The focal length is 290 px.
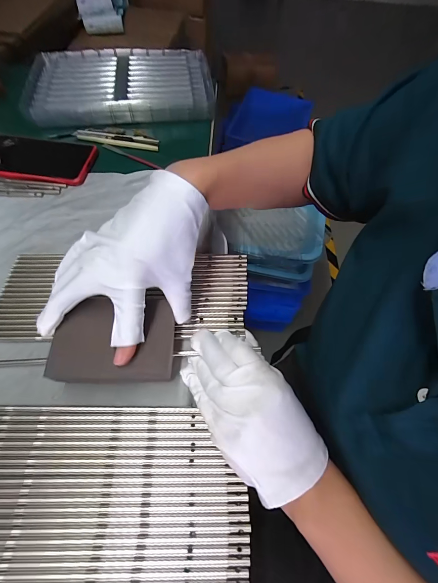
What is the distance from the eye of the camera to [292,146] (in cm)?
30.8

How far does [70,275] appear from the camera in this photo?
0.24 metres

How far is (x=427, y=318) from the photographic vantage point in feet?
0.58

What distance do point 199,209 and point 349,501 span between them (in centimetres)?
24.5

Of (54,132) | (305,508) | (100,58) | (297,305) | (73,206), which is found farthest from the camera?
(297,305)

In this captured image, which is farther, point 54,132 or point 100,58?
point 100,58

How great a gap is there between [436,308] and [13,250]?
388 millimetres

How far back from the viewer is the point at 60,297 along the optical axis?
23.4 cm

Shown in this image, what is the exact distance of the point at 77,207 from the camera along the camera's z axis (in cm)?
35.0

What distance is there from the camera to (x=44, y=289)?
298 millimetres

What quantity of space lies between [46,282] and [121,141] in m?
0.24

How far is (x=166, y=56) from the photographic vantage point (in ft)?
1.61

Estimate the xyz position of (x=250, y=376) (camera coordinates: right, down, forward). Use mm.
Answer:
(24, 65, 218)

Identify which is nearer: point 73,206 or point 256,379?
point 256,379

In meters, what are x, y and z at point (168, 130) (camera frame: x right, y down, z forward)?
(-0.081, -0.257, 0.454)

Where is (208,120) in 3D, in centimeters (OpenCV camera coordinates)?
(-1.7, -27.5, 46.1)

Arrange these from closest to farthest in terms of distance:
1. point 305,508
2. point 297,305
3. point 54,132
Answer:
point 305,508 → point 54,132 → point 297,305

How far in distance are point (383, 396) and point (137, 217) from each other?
0.22 meters

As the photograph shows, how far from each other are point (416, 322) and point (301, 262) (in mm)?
498

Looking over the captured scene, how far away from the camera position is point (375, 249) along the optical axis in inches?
8.41

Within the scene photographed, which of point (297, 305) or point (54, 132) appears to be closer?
point (54, 132)

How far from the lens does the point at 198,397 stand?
24.2 centimetres

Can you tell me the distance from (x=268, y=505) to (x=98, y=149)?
0.46 metres
